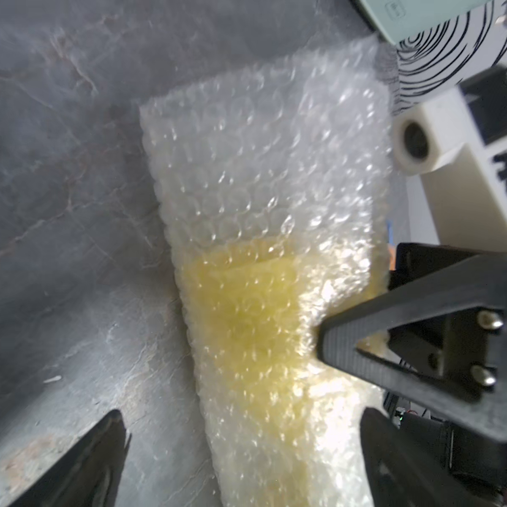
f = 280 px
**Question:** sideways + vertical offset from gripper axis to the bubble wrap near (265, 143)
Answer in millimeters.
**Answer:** 8 millimeters to the right; 76 millimeters up.

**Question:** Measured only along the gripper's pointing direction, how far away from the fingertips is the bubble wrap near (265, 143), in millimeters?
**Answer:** Approx. 45 millimeters.

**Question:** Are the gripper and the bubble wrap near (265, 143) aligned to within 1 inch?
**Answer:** No.

